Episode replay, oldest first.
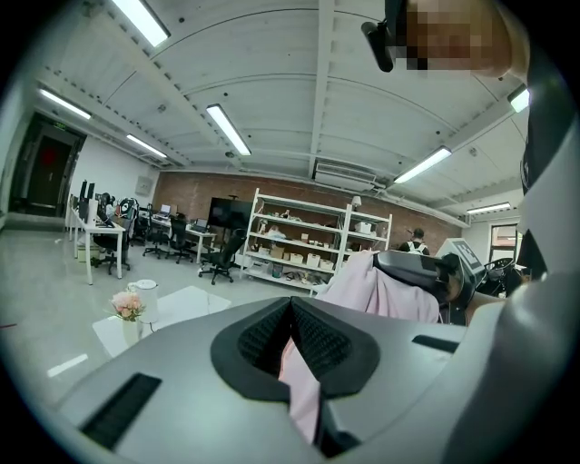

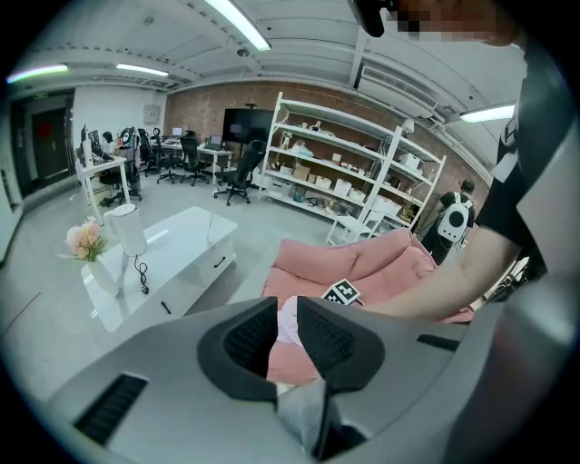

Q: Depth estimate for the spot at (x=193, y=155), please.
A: 2.32 metres
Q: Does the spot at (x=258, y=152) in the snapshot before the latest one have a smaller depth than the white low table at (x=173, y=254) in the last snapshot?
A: nope
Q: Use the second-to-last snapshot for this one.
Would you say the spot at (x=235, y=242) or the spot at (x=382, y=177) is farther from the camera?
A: the spot at (x=382, y=177)
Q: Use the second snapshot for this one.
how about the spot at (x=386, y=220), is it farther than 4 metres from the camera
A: nope
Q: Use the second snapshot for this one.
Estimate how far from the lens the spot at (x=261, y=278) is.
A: 1.28 metres
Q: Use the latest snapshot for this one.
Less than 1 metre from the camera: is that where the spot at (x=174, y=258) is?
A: yep
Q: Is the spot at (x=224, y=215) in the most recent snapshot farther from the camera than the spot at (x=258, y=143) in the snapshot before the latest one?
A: nope
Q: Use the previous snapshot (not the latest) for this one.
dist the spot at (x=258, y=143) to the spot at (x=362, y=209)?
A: 3.15 metres
